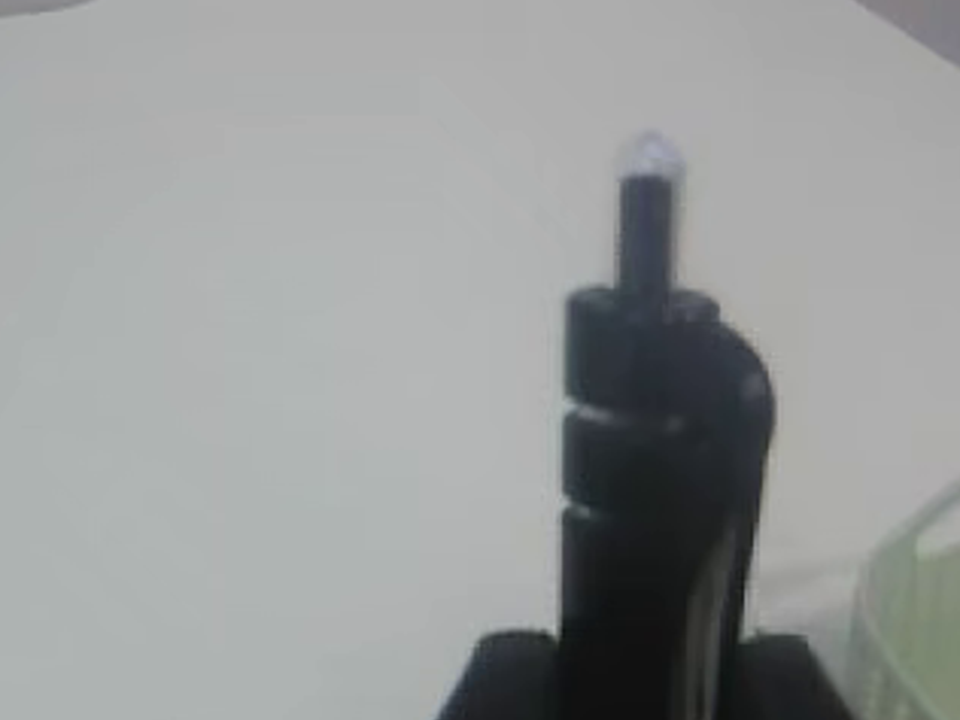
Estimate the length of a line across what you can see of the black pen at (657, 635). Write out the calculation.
Actual size ≈ 1.3 cm
Edges: (560, 633), (736, 637)
Size in the image = √((736 - 560)² + (637 - 633)²) = 176 px
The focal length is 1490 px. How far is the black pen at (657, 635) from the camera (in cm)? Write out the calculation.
Depth = focal length · actual size / size in the image = 1490 · 1.3 / 176 = 11.0 cm
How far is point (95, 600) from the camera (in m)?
0.466
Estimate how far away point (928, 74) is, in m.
0.844
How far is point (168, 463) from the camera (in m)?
0.520
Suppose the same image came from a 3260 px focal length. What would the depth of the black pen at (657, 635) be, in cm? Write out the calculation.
Depth = focal length · actual size / size in the image = 3260 · 1.3 / 176 = 24.1 cm
